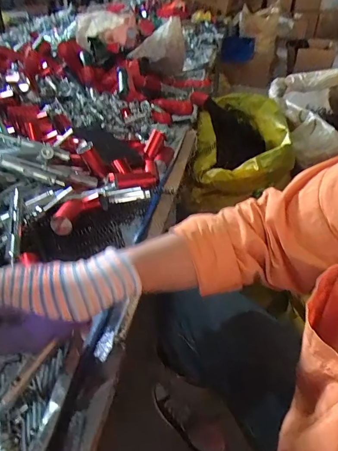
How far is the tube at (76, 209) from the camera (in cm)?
48.4
